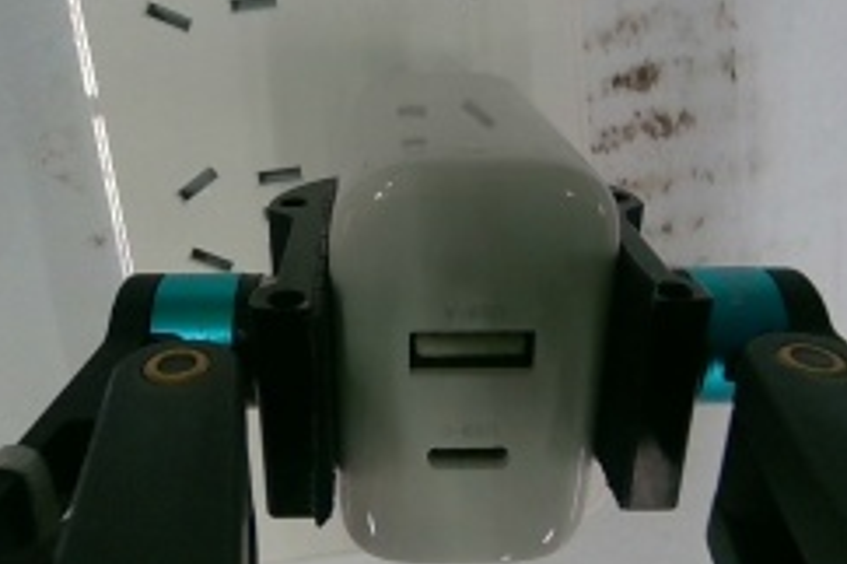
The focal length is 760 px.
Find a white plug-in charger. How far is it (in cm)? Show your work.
Position in the image: (474, 208)
Edge pixels: (337, 317), (607, 317)
Size in the image = 607 - 337 = 270 px
Actual size ≈ 3.0 cm
Depth = focal length * actual size / size in the image = 760 * 3.0 / 270 = 8.4 cm
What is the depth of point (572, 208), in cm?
8.1
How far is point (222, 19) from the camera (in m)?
0.127
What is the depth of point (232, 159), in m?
0.132
